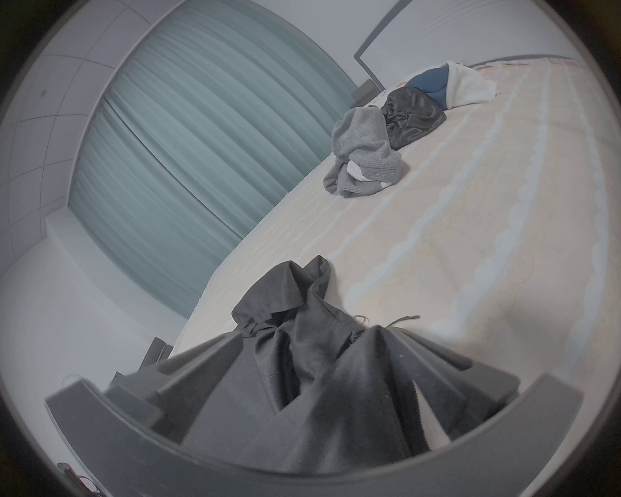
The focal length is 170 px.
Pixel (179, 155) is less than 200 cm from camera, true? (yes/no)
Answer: Yes
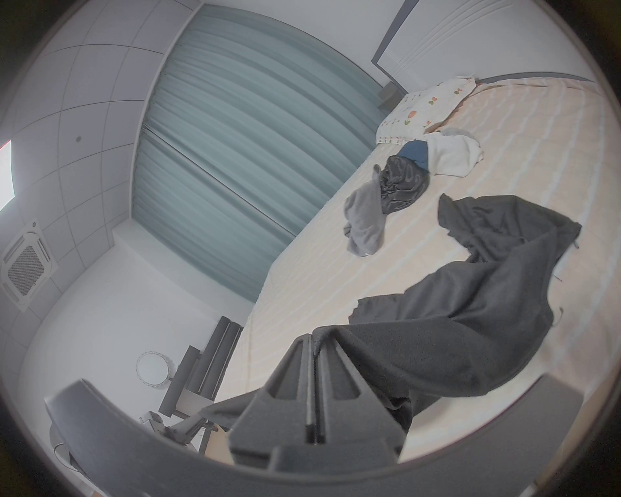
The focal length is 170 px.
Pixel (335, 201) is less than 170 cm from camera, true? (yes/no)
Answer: Yes
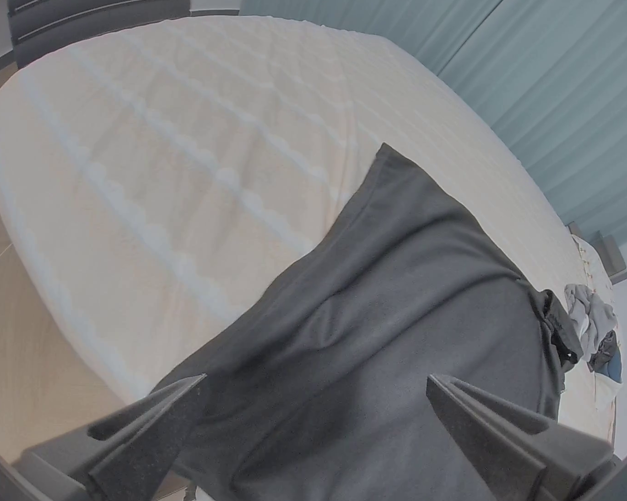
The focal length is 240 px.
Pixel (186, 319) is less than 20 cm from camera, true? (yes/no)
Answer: Yes
